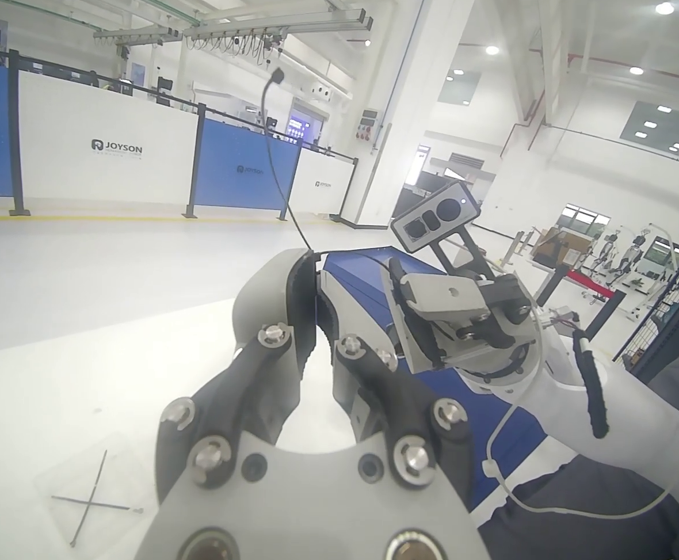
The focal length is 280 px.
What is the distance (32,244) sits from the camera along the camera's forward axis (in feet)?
5.33

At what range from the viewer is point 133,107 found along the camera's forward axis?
212.3cm

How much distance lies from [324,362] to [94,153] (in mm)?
2808

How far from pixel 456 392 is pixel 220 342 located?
1.682 ft

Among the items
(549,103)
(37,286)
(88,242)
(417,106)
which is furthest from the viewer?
(549,103)

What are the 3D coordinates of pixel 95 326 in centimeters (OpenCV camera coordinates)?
(-122.9, 23.4, 125.7)

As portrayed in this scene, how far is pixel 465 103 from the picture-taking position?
228.57 inches

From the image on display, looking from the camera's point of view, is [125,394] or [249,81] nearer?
[125,394]

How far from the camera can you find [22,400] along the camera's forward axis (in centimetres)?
31.2

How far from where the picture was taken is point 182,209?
2922 mm

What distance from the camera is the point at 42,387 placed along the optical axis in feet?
1.12

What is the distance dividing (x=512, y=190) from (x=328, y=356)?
7.01 meters

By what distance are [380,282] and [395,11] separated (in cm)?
489.0

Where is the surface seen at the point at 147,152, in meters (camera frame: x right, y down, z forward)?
(-1.787, -1.194, 2.362)

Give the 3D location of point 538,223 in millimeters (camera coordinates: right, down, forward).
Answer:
(4137, -1184, 5880)

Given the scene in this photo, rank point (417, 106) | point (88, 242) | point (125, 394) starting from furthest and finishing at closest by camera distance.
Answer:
point (417, 106) > point (88, 242) > point (125, 394)

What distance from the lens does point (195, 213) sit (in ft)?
10.27

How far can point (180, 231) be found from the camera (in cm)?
257.1

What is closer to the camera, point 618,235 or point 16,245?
point 16,245

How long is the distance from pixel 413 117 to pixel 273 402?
5.01 m

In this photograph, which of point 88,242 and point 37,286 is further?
point 88,242

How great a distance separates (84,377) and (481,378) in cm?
53.5

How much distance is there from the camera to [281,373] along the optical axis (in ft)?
0.28
